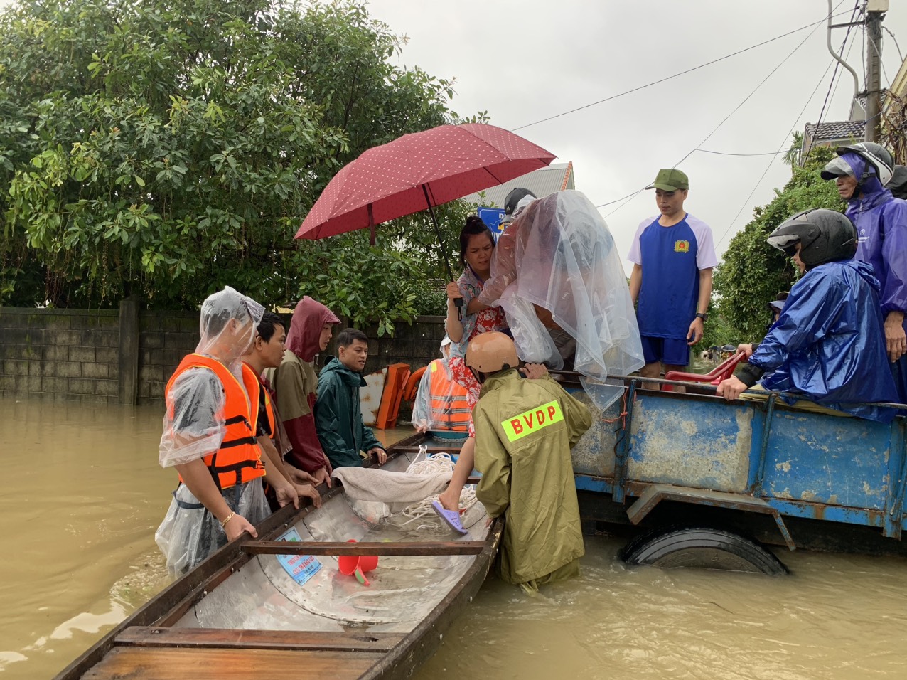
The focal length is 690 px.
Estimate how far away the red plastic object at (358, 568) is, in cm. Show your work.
Endpoints: (338, 566), (377, 566)
Physical size ≈ 20.4 cm
Apparent size = 377 − 338 = 39 px
Distance from the camera = focal length × physical size ÷ apparent size = 690 × 20.4 ÷ 39 = 360.9 cm
